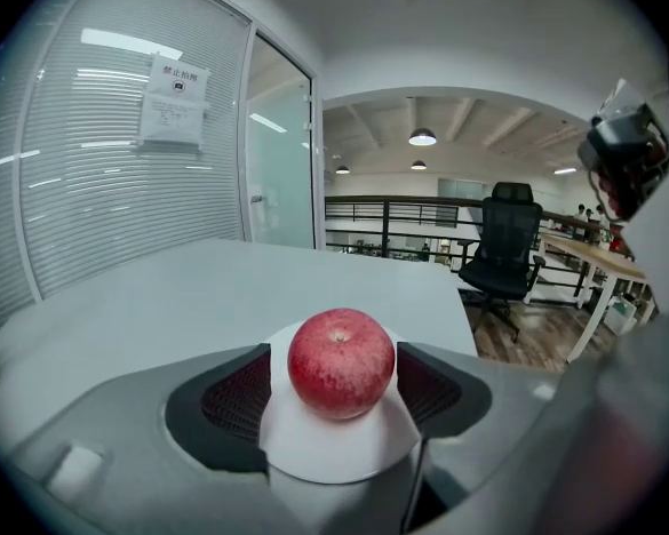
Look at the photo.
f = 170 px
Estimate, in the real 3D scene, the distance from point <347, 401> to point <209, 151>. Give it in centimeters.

They're about 115.1 centimeters apart.

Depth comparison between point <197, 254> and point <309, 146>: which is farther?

Point <309, 146> is deeper.

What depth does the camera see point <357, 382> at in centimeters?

About 6.9 centimeters.

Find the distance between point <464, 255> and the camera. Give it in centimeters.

The camera is 117.7 centimeters from point <464, 255>.

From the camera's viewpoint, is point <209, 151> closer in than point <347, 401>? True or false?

false

